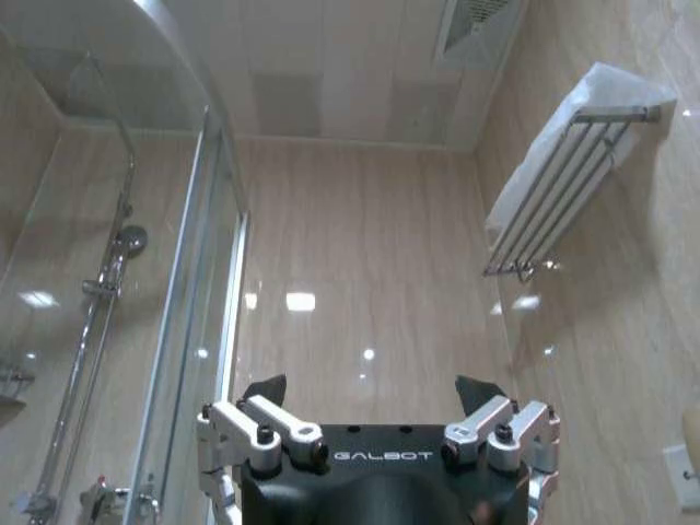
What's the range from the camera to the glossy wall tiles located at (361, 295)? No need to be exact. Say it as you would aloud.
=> one hundred fifty-four centimetres
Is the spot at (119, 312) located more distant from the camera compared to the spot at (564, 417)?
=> yes
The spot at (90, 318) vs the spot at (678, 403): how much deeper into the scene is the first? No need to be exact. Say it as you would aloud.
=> fifty-eight centimetres
